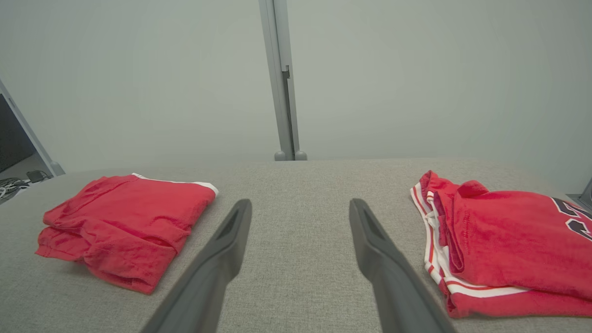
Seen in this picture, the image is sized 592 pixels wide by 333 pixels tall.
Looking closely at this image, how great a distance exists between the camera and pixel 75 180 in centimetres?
51.8

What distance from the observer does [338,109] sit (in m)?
0.748

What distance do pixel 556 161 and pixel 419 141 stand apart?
1.429 feet

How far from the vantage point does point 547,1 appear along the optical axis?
551 millimetres

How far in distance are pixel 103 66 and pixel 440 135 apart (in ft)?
3.527

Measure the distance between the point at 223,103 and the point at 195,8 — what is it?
257 mm

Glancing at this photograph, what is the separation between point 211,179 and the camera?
1.472ft

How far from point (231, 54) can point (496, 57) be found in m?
0.706

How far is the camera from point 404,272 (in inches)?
2.70

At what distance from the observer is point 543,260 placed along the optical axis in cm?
21.3

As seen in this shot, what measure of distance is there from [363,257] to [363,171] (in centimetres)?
36.3

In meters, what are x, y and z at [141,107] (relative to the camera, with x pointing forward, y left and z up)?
(0.827, 0.529, 0.201)

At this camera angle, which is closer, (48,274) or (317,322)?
(317,322)

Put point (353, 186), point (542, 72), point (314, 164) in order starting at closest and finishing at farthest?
point (353, 186)
point (314, 164)
point (542, 72)

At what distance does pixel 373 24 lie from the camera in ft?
2.070

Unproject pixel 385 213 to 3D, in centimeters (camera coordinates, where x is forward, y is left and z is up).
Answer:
(31.8, -11.6, -6.2)

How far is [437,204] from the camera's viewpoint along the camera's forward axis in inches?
11.43

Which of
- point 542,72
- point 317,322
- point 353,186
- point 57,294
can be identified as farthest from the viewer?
point 542,72

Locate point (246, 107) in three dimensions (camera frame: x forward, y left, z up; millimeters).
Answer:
(784, 162, 188)

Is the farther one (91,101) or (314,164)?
(91,101)

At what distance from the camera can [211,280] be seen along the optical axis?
6.5cm

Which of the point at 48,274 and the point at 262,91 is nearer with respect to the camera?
the point at 48,274

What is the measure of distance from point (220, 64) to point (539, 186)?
778 millimetres
